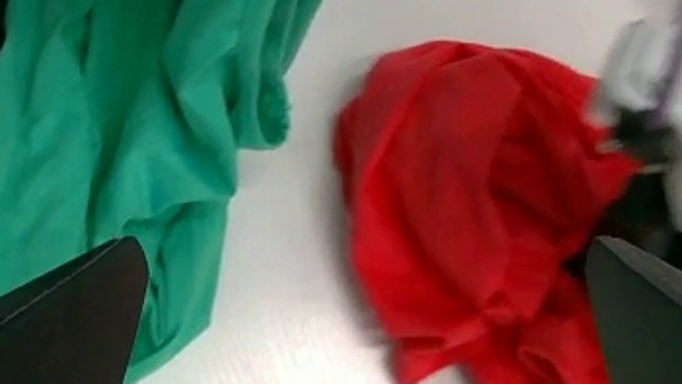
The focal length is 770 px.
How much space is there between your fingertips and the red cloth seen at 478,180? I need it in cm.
Estimated at 25.8 centimeters.
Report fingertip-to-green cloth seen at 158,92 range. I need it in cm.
Distance is 24.9 centimeters.
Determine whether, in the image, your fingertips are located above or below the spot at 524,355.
In the image, the fingertips are above the spot at 524,355.
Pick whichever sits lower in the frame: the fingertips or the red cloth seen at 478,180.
In the frame, the fingertips appear lower than the red cloth seen at 478,180.
